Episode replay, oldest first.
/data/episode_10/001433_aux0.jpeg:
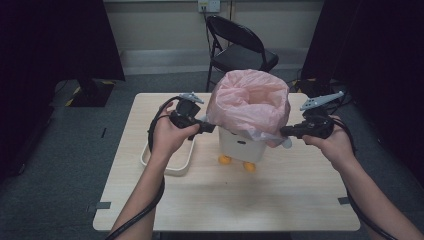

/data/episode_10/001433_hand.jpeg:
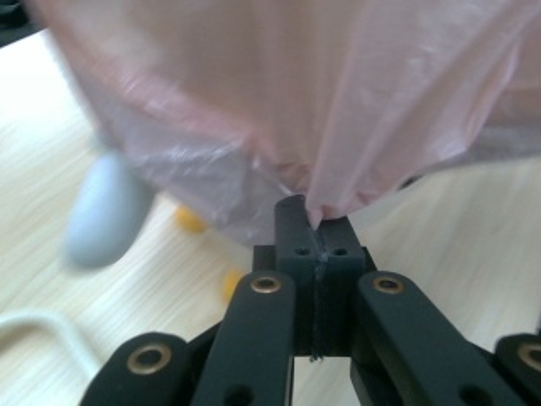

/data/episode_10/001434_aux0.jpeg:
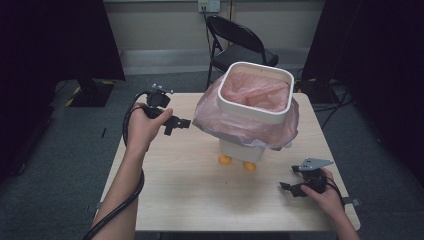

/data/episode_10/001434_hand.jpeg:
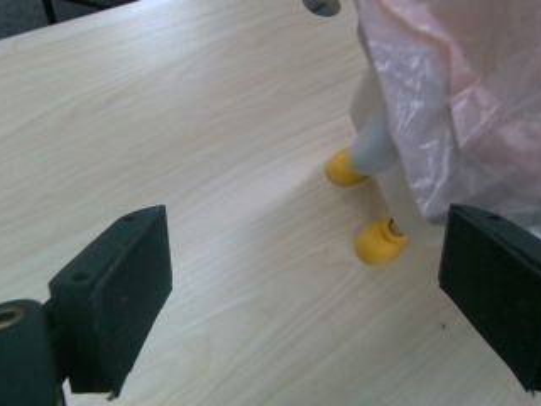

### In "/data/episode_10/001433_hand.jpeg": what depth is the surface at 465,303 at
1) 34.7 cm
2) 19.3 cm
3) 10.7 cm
1)

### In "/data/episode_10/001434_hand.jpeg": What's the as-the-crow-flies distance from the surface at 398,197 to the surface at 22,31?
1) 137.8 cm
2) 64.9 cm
1)

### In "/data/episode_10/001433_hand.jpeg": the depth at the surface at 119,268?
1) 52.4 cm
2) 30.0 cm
2)

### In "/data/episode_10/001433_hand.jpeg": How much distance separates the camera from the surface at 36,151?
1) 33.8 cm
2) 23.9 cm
1)

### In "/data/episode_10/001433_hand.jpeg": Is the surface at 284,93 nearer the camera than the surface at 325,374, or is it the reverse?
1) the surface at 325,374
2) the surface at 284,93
2)

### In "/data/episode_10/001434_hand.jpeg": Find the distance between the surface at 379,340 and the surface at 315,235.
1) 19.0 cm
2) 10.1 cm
2)

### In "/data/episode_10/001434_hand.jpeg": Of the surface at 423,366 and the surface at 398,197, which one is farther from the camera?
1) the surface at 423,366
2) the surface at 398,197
1)

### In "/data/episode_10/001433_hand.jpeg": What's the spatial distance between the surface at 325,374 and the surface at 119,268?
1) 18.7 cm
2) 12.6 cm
1)

